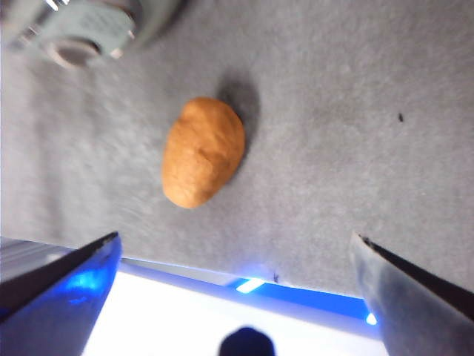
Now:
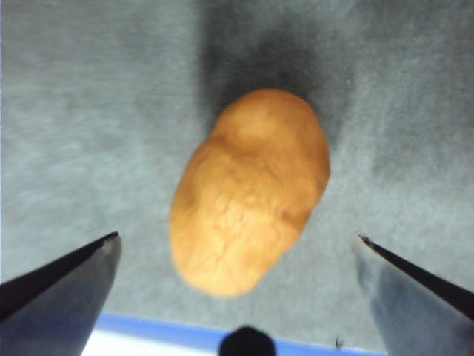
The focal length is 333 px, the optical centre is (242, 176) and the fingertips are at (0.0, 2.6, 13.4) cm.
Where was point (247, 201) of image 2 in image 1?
[183, 143]
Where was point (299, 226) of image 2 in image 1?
[211, 160]
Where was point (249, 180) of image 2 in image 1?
[184, 133]
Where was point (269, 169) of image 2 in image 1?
[193, 128]
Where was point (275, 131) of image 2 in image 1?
[196, 111]
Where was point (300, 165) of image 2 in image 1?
[206, 125]
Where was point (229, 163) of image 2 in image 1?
[178, 127]
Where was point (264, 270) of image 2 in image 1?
[197, 186]
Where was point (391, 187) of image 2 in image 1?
[285, 154]
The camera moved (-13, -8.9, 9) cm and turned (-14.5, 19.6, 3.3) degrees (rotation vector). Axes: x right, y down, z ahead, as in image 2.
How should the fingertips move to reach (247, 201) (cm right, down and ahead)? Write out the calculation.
Match in image 1: (183, 143)
Lens distortion: small
Corrected for the turn = (183, 143) rotated by (14.5, -19.6, -3.3) degrees = (38, 50)
Shift in x = 38 - 247 = -209 px
Pixels from centre = 38 - 242 = -204 px
Depth = (focal length * move right - pixels from centre * move ahead) / shift = (333 * (-13) - (-204) * 9) / (-209) = (-4329 - (-1836)) / (-209) = -2493 / (-209) = 11.9 cm
Right of the camera = (x - centre x) * depth / focal length = (247 - 242) * 11.9 / 333 = 0.2 cm
Down from the camera = (y - centre y) * depth / focal length = (201 - 176) * 11.9 / 333 = 0.9 cm
Offset = (right, down, depth) - fingertips = (0.2, 0.9, 11.9) - (0.0, 2.6, 13.4) = (0.2, -1.7, -1.5) cm
Between the fingers? no
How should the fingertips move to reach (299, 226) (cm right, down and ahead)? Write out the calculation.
Match in image 1: (211, 160)
Lens distortion: small
Corrected for the turn = (211, 160) rotated by (14.5, -19.6, -3.3) degrees = (78, 71)
Shift in x = 78 - 299 = -221 px
Pixels from centre = 78 - 242 = -164 px
Depth = (focal length * move right - pixels from centre * move ahead) / shift = (333 * (-13) - (-164) * 9) / (-221) = (-4329 - (-1476)) / (-221) = -2853 / (-221) = 12.9 cm
Right of the camera = (x - centre x) * depth / focal length = (299 - 242) * 12.9 / 333 = 2.2 cm
Down from the camera = (y - centre y) * depth / focal length = (226 - 176) * 12.9 / 333 = 1.9 cm
Offset = (right, down, depth) - fingertips = (2.2, 1.9, 12.9) - (0.0, 2.6, 13.4) = (2.2, -0.7, -0.5) cm
Between the fingers? maybe
